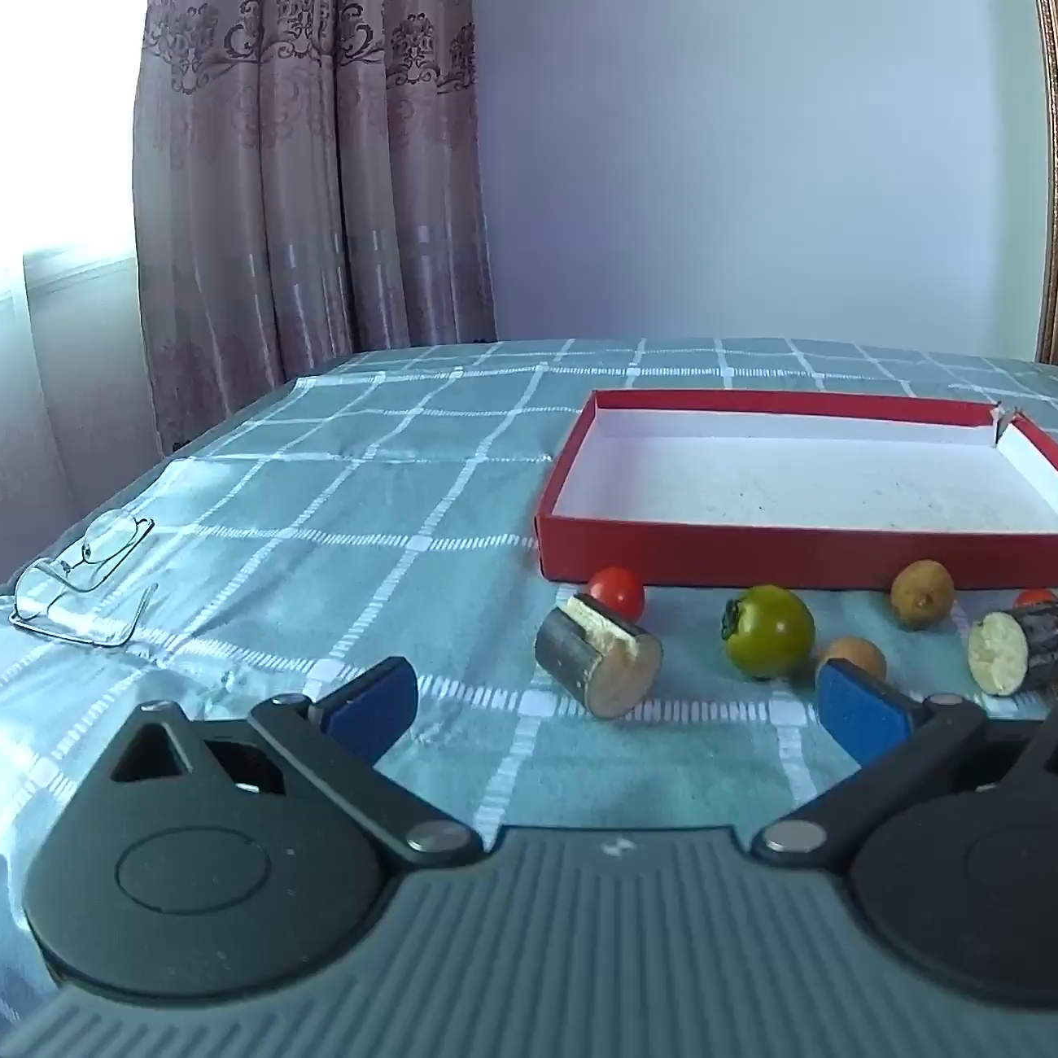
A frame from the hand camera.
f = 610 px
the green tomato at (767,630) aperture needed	3.4 cm
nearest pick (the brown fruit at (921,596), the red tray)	the brown fruit
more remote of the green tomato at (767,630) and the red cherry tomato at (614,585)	the red cherry tomato
